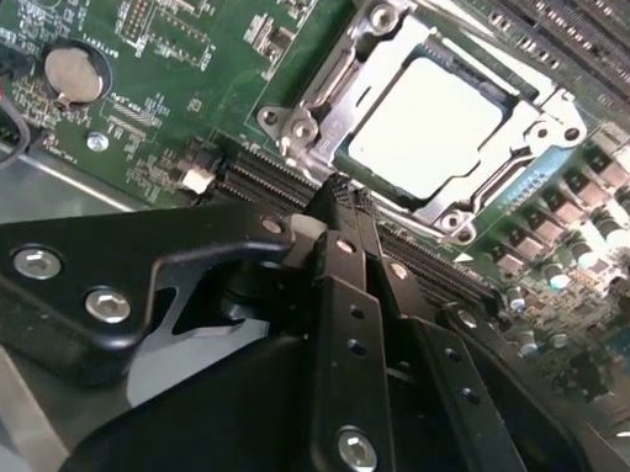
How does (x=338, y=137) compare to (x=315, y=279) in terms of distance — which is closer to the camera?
(x=315, y=279)

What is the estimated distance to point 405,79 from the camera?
0.528 feet

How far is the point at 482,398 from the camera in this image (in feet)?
0.28

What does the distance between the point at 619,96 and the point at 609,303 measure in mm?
104

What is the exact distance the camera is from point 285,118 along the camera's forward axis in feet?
0.59

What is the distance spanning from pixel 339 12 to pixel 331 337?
0.12 metres

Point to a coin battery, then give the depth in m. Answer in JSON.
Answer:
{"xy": [73, 70], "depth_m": 0.168}

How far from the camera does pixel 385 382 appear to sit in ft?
0.25

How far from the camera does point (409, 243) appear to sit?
0.690 ft

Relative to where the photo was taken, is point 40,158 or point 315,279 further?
point 40,158

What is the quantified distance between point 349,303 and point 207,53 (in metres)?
0.11

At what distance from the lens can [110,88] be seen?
0.18m

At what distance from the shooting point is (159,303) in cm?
9.1

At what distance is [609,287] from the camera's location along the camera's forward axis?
22.0 centimetres

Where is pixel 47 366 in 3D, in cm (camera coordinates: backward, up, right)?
(-6.7, -1.8, -3.7)

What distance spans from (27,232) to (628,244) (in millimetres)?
218

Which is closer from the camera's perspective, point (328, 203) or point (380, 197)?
point (328, 203)

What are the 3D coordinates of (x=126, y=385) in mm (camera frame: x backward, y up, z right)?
(-72, -22, -28)

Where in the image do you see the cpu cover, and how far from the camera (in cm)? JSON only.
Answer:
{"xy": [332, 83], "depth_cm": 16.4}
